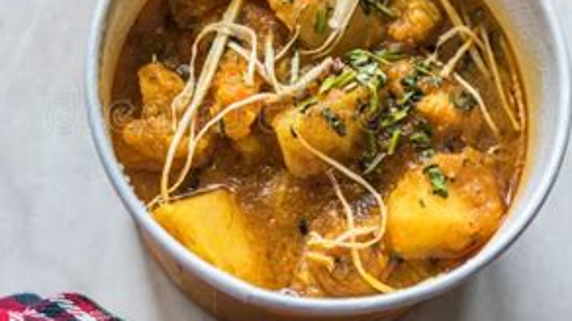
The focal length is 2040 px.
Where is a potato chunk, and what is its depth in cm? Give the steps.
Location: (445, 212)
Edges: (388, 241), (496, 179)
Size in the image = sqrt((496 - 388)^2 + (241 - 179)^2) = 125 px
Physical size: about 3.0 cm
Depth = focal length * physical size / size in the image = 2040 * 3.0 / 125 = 49.0 cm
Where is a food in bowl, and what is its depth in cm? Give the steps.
Location: (320, 110)
Edges: (120, 59), (524, 161)
Size in the image = sqrt((524 - 120)^2 + (161 - 59)^2) = 417 px
Physical size: about 10.1 cm
Depth = focal length * physical size / size in the image = 2040 * 10.1 / 417 = 49.4 cm
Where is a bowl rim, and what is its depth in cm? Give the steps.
Location: (328, 302)
Edges: (89, 44), (559, 161)
Size in the image = sqrt((559 - 89)^2 + (161 - 44)^2) = 484 px
Physical size: about 11.1 cm
Depth = focal length * physical size / size in the image = 2040 * 11.1 / 484 = 46.8 cm
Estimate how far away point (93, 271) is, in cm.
54.7
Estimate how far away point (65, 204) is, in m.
0.550
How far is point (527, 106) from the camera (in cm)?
50.4
